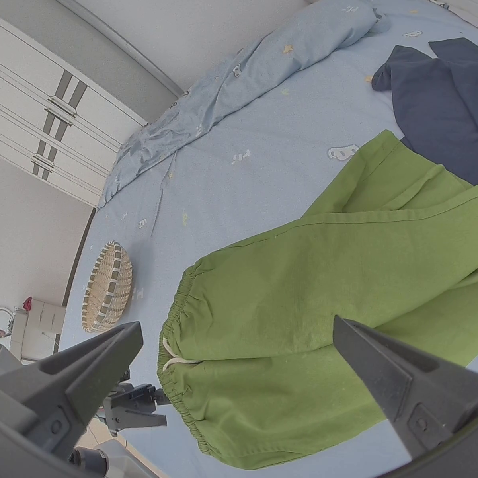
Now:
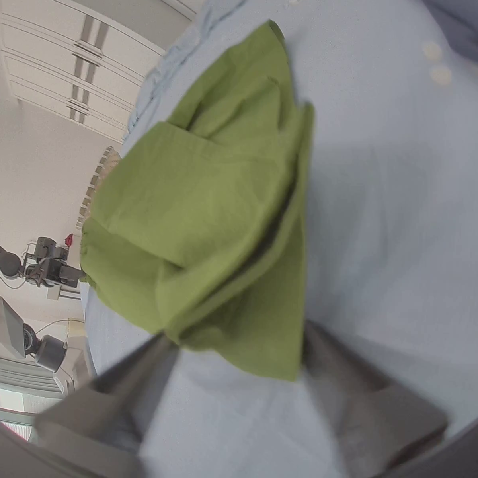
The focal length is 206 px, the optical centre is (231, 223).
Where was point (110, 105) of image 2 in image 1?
[79, 165]
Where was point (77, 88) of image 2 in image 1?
[44, 144]
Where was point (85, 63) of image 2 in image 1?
[56, 120]
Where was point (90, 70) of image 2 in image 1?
[61, 128]
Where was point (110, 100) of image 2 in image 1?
[79, 160]
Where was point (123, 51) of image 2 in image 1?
[99, 115]
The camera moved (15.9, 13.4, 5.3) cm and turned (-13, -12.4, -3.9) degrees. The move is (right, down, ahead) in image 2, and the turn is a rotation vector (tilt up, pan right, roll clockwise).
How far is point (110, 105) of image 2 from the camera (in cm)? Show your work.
In image 1: (79, 165)
Lens distortion: too large to triangulate
Depth by eye ≈ 161.0 cm
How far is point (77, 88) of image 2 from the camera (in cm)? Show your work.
In image 1: (44, 144)
Lens distortion: too large to triangulate
Depth by eye ≈ 139.4 cm
